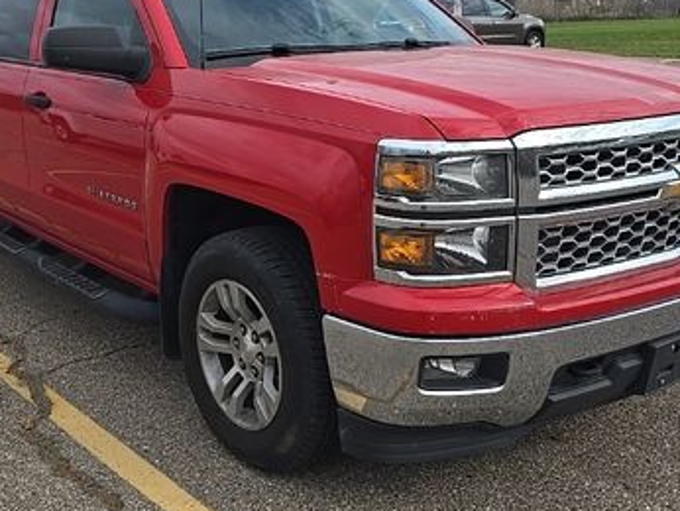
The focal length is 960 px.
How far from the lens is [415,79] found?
3.06 meters

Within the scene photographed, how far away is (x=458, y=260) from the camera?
2665 millimetres

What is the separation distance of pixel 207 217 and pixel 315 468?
990mm

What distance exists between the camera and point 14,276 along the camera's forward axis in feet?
18.9

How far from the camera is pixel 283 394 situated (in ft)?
10.1

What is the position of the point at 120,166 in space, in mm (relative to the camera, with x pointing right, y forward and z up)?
(-863, 3724, 352)

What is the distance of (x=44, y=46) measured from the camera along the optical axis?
3481 mm

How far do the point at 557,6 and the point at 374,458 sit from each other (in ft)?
225

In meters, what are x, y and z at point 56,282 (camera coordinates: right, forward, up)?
(-1.31, 4.38, -0.12)

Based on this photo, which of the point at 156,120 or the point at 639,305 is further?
the point at 156,120

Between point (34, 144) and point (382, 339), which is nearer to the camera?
point (382, 339)

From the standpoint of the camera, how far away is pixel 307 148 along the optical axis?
9.35 ft

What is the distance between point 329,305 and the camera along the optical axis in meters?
2.83

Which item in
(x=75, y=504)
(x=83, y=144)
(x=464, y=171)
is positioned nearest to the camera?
(x=464, y=171)

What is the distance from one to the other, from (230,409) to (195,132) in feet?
3.21

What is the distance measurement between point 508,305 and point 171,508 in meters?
1.31

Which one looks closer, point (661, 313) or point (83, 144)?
point (661, 313)

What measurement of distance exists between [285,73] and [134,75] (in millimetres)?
676

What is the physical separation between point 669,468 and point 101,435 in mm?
2055

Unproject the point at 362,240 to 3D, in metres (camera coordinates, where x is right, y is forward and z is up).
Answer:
(0.06, 2.71, 0.04)

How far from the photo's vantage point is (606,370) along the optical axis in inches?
114

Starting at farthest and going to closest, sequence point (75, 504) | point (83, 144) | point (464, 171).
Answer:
1. point (83, 144)
2. point (75, 504)
3. point (464, 171)

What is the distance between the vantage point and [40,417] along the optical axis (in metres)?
3.83
